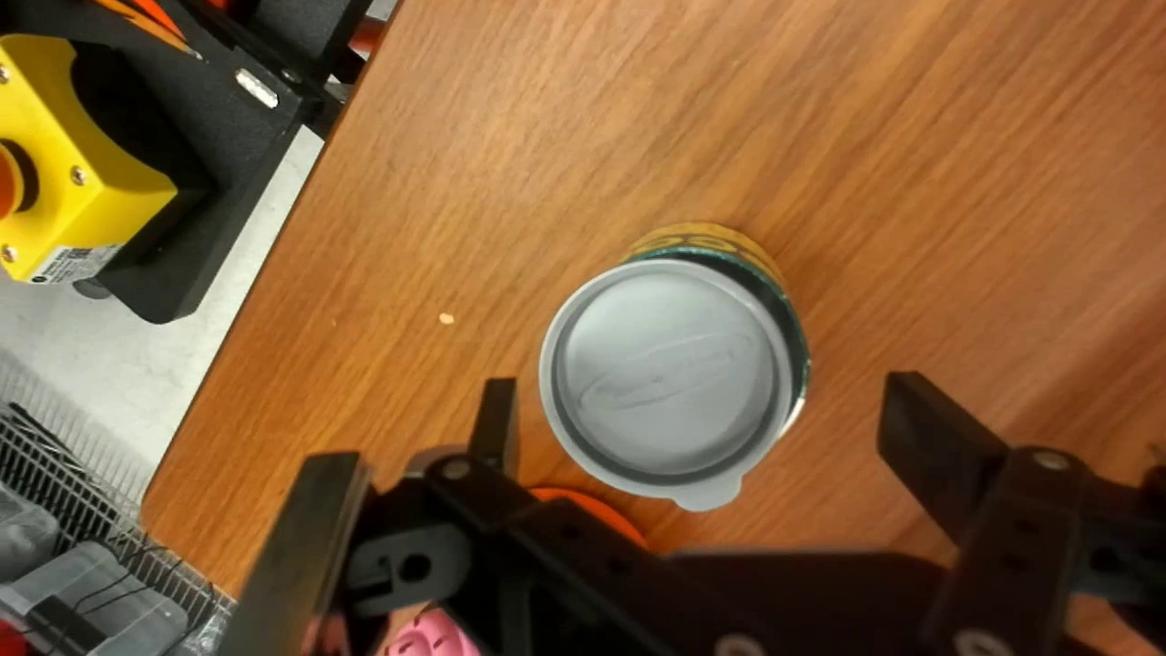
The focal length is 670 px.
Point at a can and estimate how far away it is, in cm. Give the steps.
Pixel: (674, 361)
Endpoints: (581, 287), (777, 439)
Apparent size = √((777 − 581)² + (439 − 287)²) = 248 px
True size ≈ 6.5 cm
Distance from the camera = focal length × true size ÷ apparent size = 670 × 6.5 ÷ 248 = 17.6 cm
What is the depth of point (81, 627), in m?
1.08
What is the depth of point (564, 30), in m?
0.22
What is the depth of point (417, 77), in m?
0.23
